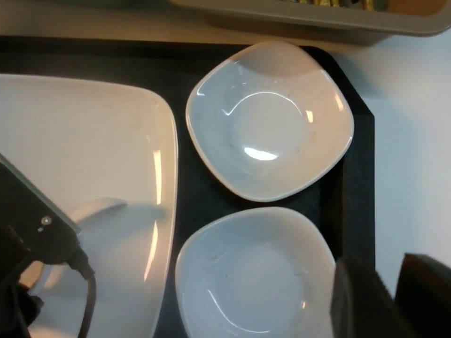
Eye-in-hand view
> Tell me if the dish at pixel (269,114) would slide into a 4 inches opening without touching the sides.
no
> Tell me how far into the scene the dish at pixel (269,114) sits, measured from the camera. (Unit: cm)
38.7 centimeters
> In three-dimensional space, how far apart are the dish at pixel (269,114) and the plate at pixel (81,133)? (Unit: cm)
17.1 centimeters
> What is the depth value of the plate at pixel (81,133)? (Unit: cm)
38.6 centimeters
